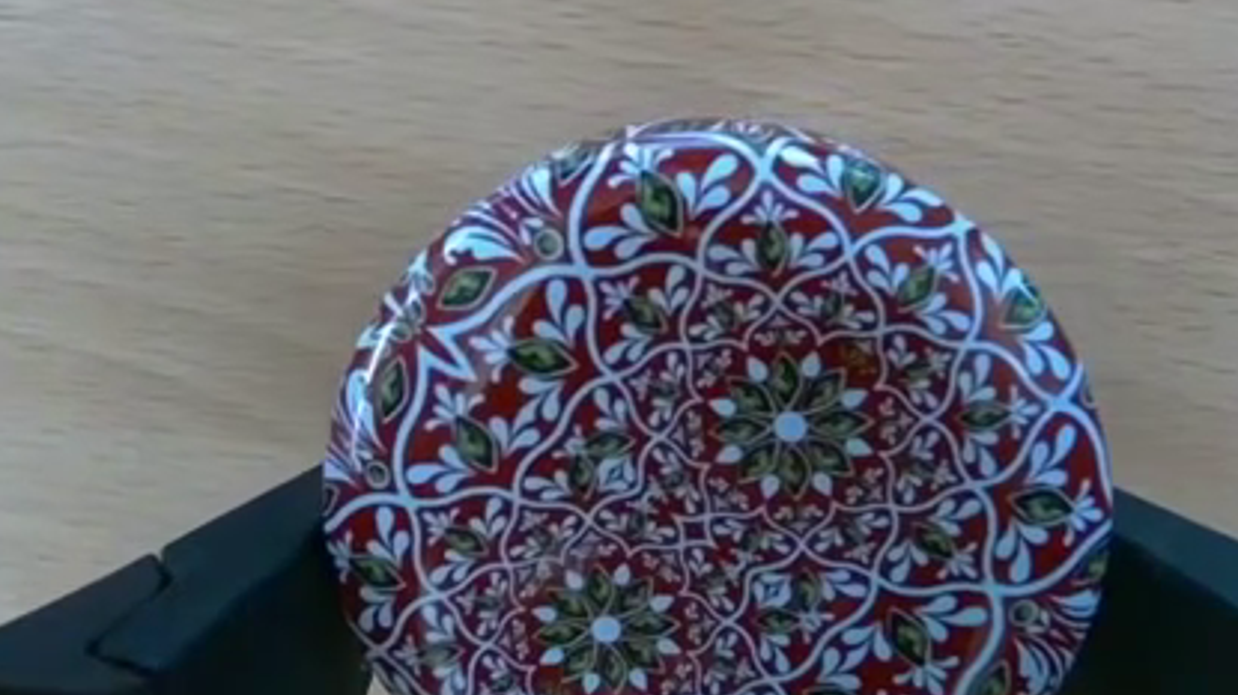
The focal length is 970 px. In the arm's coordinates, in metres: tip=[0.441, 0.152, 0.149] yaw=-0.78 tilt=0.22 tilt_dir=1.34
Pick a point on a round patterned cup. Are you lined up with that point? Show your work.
Round patterned cup: at (723, 469)
Going straight down, the gripper lands at: (686, 481)
Gap right in the picture: about 0.004 m
Gap up in the picture: about 0.013 m
Picture right, in the arm's axes = (cos(yaw), sin(yaw)) = (cos(-0.78), sin(-0.78)) = (0.711, -0.703)
Picture up, in the arm's axes = (-sin(yaw), cos(yaw)) = (0.703, 0.711)
Move = gap right * picture right + gap up * picture up = 0.004 * (0.711, -0.703) + 0.013 * (0.703, 0.711) = (0.012, 0.006) m
Target = tip + move = (0.441, 0.152) + (0.012, 0.006) = (0.453, 0.158) m
Distance to move = sqrt(0.012^2 + 0.006^2) = 0.013 m
Lined up (within 0.02 m)? 0.013 < 0.02, so yes
